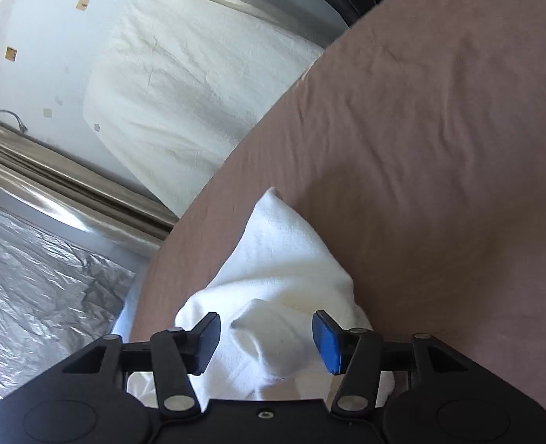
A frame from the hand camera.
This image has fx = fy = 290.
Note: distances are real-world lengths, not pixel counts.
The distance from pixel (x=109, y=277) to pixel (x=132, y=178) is 53.3 centimetres.
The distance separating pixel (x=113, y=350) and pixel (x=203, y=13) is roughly 91.4 centimetres.
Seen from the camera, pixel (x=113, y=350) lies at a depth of 7.3 centimetres.
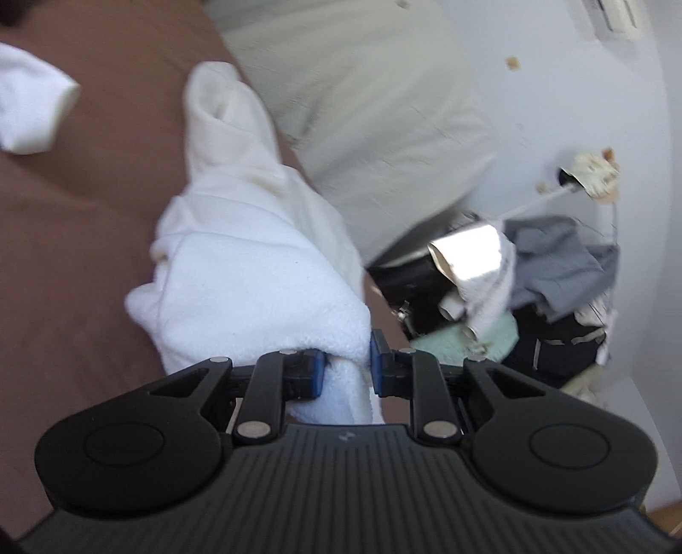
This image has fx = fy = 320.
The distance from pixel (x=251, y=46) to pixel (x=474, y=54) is 83.9 centimetres.
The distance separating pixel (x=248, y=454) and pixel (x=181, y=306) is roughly 9.5 centimetres.
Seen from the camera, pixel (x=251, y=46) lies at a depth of 66.0 centimetres.
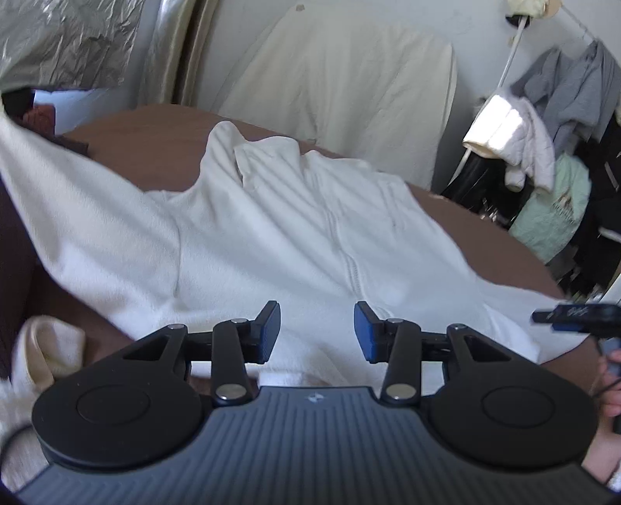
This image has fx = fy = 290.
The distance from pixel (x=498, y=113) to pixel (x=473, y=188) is 35.9 centimetres.
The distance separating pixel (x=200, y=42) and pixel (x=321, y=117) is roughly 73.6 centimetres.
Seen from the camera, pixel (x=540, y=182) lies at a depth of 93.7 centimetres.
